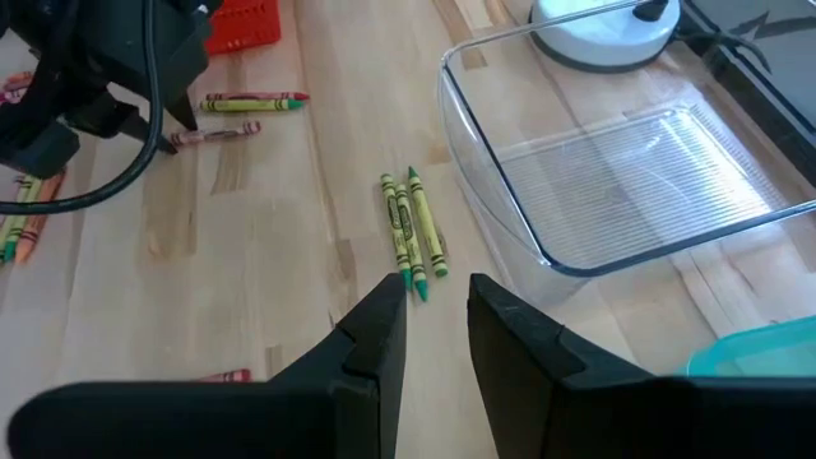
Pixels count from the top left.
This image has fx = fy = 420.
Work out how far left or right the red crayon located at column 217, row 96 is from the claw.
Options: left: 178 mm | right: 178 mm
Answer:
left: 178 mm
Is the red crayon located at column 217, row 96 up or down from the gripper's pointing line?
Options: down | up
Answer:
up
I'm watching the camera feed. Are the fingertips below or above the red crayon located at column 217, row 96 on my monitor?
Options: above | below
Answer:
below
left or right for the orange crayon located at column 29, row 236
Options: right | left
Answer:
left
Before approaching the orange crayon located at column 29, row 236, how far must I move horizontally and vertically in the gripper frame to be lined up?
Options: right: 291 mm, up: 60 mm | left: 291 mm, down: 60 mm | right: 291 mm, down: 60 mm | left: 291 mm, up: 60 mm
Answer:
left: 291 mm, down: 60 mm
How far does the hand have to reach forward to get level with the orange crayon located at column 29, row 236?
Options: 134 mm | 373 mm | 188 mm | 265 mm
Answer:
188 mm
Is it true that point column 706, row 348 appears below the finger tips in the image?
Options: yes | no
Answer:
yes
